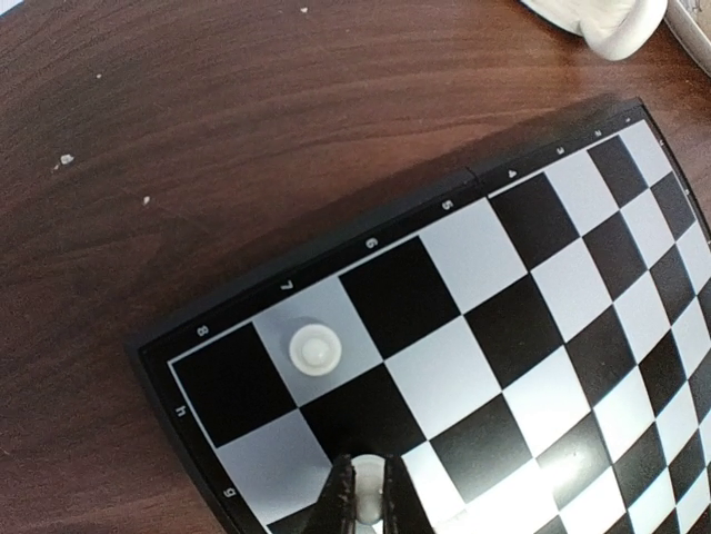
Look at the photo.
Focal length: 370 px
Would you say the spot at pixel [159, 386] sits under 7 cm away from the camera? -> no
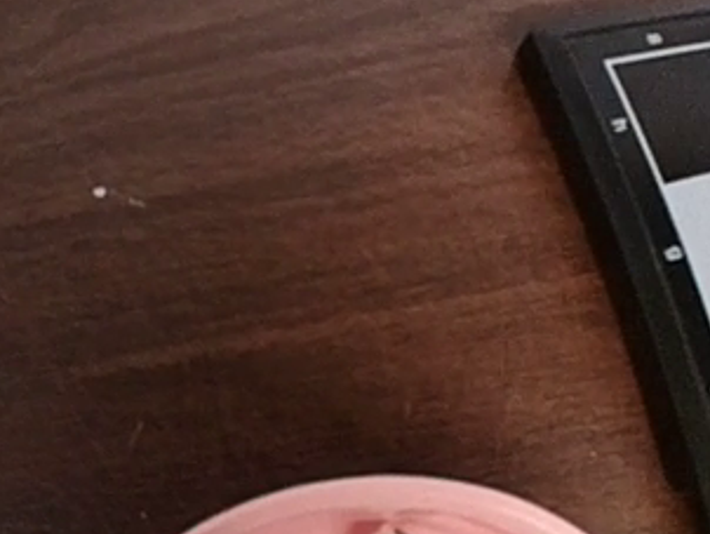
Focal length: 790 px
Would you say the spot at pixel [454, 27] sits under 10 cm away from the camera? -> no
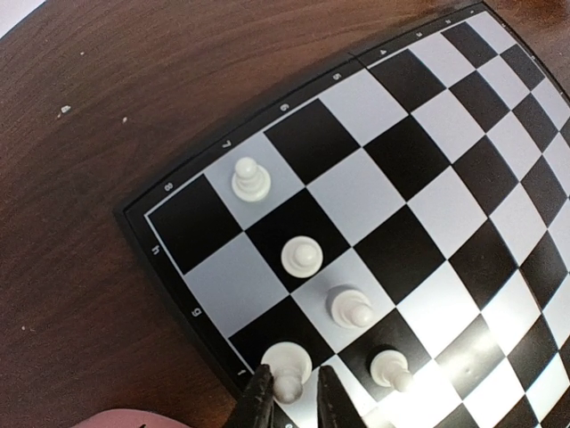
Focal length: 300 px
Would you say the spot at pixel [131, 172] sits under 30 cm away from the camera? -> yes
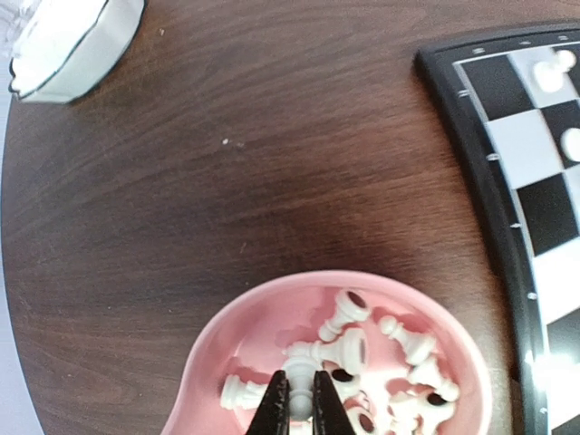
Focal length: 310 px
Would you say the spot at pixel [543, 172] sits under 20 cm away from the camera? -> yes
